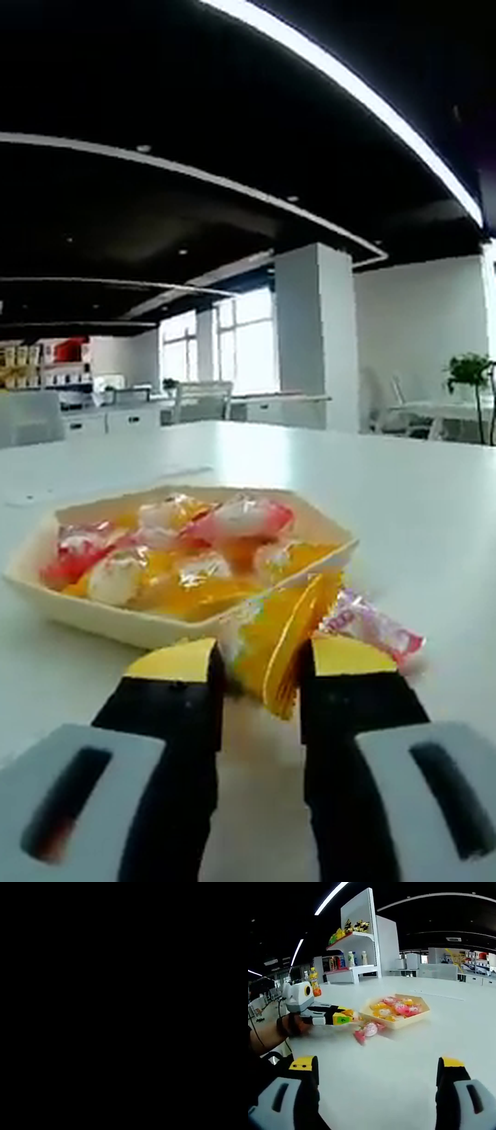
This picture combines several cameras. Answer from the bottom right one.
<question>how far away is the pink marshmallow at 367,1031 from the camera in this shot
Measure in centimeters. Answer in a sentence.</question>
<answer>In this image, the depth of the pink marshmallow at 367,1031 is roughly 23.5 centimeters.</answer>
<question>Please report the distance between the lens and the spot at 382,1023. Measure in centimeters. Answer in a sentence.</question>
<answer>The spot at 382,1023 has a depth from the camera of 25.4 centimeters.</answer>
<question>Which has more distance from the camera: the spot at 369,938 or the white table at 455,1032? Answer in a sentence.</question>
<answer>Seen from the camera, of the white table at 455,1032 and the spot at 369,938 the further one is the spot at 369,938.</answer>
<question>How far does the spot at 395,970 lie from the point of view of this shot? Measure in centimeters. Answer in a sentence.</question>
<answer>The photo places the spot at 395,970 at a depth of 268.8 centimeters.</answer>
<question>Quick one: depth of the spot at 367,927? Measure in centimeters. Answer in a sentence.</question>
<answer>From the viewpoint of this photo, the spot at 367,927 is 103.9 centimeters away.</answer>
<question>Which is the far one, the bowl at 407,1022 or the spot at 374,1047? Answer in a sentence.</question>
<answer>Of the two, the bowl at 407,1022 and the spot at 374,1047, the farther is the bowl at 407,1022.</answer>
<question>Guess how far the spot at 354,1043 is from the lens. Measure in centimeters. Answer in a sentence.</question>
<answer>The camera sees the spot at 354,1043 at a depth of 22.7 centimeters.</answer>
